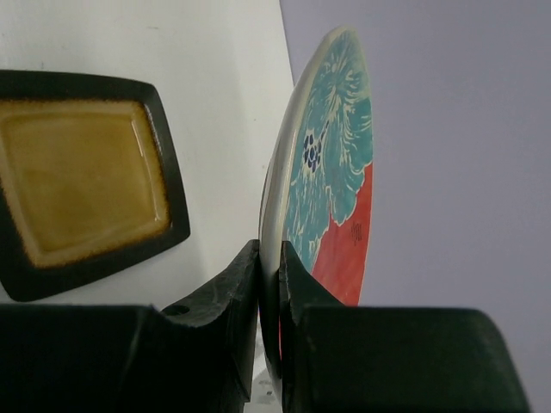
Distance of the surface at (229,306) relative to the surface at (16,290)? 29.1 centimetres
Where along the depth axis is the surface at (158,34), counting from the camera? 42.9 centimetres
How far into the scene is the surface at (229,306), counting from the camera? 7.6 centimetres
